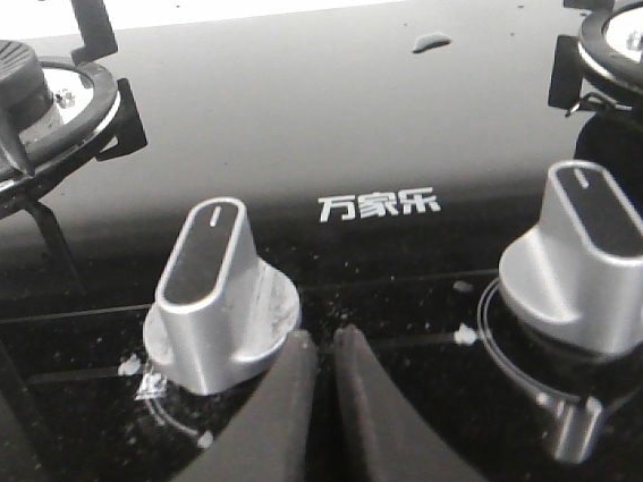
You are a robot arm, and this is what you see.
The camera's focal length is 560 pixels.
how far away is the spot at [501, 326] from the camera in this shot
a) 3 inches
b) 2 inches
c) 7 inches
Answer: c
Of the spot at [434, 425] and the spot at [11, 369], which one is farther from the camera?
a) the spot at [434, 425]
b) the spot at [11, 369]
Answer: b
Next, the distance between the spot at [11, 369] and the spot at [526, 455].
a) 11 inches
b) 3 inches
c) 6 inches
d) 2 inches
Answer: c
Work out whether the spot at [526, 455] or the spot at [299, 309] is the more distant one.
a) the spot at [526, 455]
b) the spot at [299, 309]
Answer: b
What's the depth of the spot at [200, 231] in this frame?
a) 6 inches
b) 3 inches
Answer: a
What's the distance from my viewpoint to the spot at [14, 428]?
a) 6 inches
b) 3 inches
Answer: a
